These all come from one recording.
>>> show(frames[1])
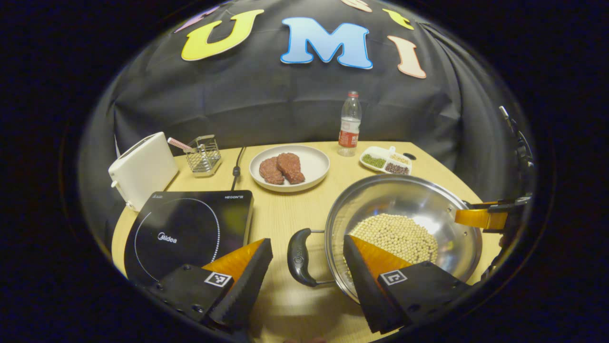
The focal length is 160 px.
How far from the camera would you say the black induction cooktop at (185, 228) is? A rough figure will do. 18 centimetres
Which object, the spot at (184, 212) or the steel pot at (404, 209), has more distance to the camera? the steel pot at (404, 209)
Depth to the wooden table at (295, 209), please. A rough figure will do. 30 centimetres
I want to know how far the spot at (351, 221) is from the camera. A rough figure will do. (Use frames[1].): 23 centimetres
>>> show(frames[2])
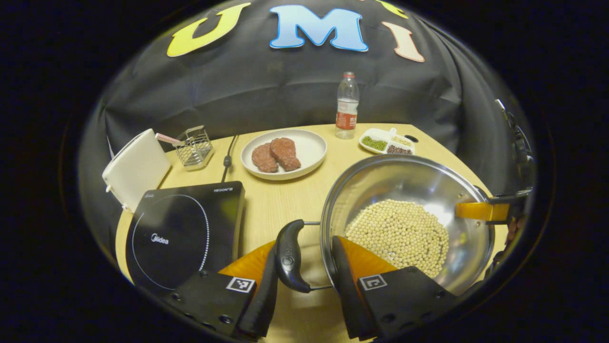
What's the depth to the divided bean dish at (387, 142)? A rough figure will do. 40 centimetres
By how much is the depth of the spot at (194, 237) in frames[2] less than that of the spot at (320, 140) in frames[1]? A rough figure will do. 45 centimetres
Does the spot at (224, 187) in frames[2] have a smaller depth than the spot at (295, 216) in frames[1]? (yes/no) yes
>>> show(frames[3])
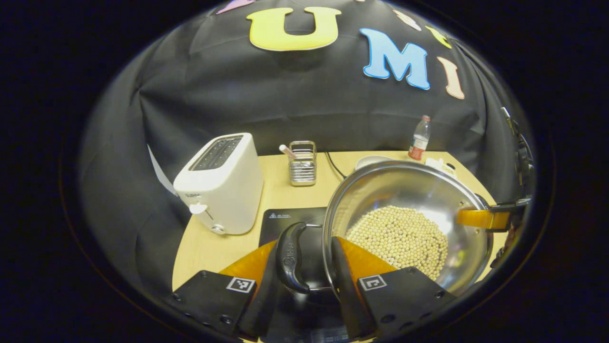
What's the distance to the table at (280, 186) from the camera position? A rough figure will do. 46 centimetres
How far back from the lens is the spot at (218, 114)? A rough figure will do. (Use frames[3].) 44 centimetres
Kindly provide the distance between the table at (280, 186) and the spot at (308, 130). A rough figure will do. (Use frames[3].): 25 centimetres
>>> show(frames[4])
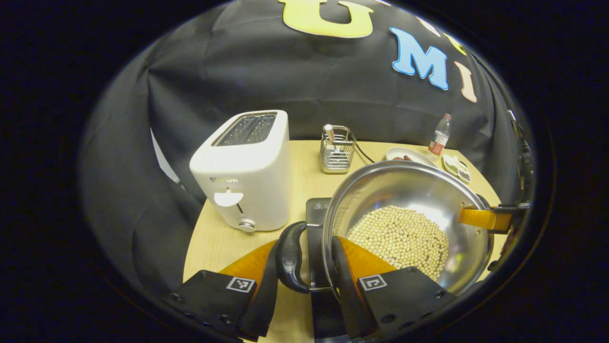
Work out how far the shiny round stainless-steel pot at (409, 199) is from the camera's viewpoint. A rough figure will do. 23 centimetres
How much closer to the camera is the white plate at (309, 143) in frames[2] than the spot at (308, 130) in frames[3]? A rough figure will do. 12 centimetres
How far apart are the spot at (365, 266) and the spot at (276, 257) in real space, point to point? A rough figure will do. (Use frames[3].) 7 centimetres
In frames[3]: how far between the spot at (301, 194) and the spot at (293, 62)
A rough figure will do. 48 centimetres
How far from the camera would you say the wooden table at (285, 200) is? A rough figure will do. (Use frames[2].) 28 centimetres
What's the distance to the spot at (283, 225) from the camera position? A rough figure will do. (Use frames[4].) 27 centimetres
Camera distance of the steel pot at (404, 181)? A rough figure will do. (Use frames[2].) 23 centimetres
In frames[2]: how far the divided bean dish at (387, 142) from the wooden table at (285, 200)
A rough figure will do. 36 centimetres
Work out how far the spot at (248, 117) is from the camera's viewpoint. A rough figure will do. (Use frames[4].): 30 centimetres
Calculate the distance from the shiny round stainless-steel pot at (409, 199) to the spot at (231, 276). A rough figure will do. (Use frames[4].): 29 centimetres
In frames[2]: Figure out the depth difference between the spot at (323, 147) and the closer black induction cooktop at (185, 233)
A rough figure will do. 22 centimetres
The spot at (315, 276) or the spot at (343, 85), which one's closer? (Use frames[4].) the spot at (315, 276)
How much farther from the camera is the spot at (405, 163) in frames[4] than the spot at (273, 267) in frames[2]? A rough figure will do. 12 centimetres
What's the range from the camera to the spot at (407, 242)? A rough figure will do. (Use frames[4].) 17 centimetres
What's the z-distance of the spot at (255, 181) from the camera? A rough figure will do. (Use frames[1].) 35 centimetres
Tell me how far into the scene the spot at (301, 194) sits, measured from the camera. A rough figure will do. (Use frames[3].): 43 centimetres
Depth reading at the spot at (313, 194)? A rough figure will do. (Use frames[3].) 43 centimetres
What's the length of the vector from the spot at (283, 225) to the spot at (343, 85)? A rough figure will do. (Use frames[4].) 48 centimetres
